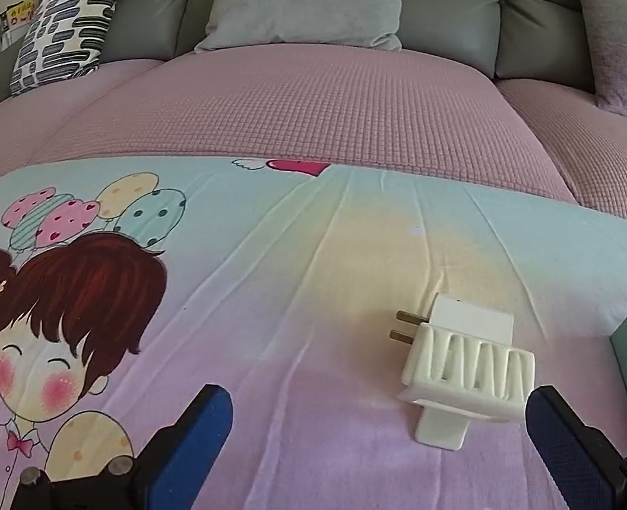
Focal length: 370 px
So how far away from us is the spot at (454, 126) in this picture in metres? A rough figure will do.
0.37
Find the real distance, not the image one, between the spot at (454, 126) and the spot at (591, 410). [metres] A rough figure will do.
0.33
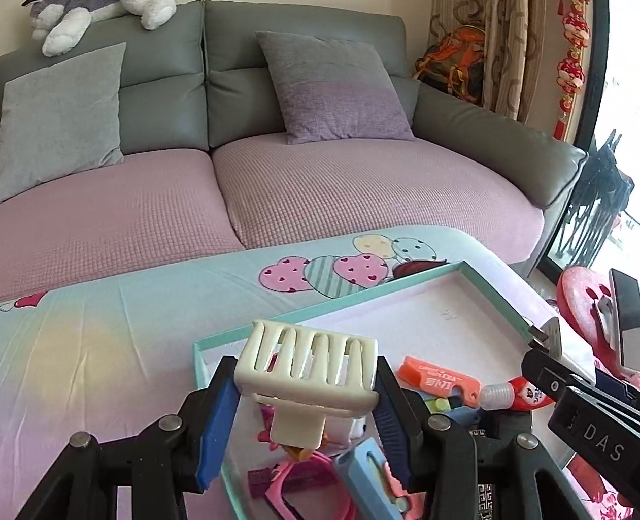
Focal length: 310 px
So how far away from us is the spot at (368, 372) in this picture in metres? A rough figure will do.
0.10
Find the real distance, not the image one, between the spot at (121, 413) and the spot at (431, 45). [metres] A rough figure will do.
1.73
